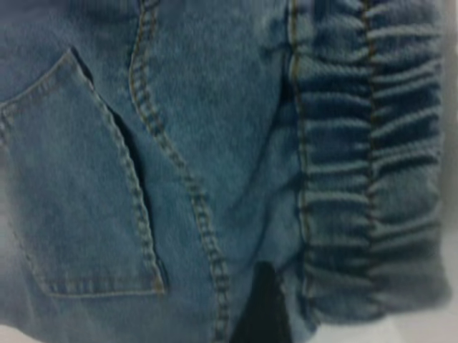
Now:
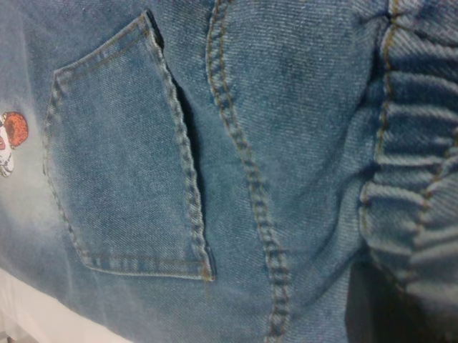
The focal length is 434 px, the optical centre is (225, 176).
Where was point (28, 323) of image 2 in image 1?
out of view
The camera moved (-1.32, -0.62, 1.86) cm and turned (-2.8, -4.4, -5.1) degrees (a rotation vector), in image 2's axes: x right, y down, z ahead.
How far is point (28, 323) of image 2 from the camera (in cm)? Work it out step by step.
Match in image 1: out of view, so can't triangulate
Depth by eye ~ 41.8 cm
